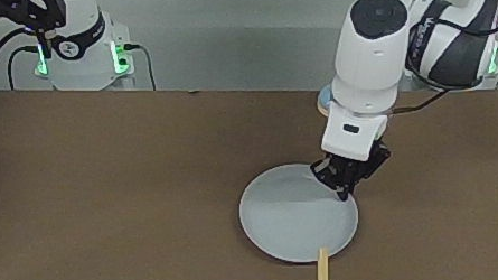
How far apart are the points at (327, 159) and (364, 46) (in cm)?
23.2
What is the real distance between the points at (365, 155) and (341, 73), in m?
0.111
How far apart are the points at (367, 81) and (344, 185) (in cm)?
24.1
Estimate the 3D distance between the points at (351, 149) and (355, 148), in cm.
0.5
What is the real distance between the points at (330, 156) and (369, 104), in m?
0.141
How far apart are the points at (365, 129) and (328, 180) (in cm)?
14.9
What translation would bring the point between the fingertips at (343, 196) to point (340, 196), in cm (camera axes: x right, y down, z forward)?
-0.5, 0.0, -1.5
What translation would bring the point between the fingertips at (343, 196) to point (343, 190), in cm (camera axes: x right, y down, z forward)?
-0.2, -0.8, -2.5
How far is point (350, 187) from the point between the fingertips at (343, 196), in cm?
3.3
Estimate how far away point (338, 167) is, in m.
1.024
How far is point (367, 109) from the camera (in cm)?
89.6
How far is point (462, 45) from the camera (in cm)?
85.9
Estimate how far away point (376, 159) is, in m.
1.057
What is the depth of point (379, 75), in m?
0.849
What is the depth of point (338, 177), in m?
1.068
